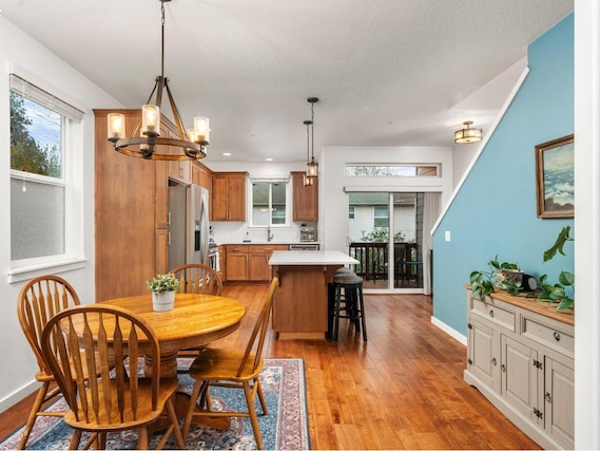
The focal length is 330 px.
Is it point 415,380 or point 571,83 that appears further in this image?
point 415,380

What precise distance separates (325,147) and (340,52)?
10.4 feet

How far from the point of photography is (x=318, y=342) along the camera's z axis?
3559 mm

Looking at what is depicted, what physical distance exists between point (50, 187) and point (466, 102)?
14.3ft

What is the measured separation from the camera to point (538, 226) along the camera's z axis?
244 centimetres

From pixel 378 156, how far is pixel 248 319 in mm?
3573

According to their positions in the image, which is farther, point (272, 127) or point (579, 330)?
point (272, 127)

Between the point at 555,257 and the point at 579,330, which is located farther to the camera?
the point at 555,257

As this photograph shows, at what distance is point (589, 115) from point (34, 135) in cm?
350

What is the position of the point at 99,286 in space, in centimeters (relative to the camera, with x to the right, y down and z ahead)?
(-200, 61, 324)

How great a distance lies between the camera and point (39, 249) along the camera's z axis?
2.67 meters

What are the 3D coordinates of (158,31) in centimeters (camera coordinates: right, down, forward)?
(-101, -139, 233)

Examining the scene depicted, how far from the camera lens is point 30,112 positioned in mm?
2525

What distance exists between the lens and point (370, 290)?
19.8ft

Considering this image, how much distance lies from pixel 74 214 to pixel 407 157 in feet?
16.7

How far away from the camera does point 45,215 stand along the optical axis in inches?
108

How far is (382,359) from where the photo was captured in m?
3.10

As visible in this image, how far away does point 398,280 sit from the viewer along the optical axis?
6.13 metres

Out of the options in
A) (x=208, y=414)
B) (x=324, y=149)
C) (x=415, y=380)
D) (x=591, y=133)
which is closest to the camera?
(x=591, y=133)

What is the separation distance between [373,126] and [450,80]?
1518 millimetres

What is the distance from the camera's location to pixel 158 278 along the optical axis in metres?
2.05

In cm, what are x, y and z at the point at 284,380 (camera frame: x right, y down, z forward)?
(-13, 123, 262)

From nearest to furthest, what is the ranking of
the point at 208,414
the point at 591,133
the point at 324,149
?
the point at 591,133
the point at 208,414
the point at 324,149
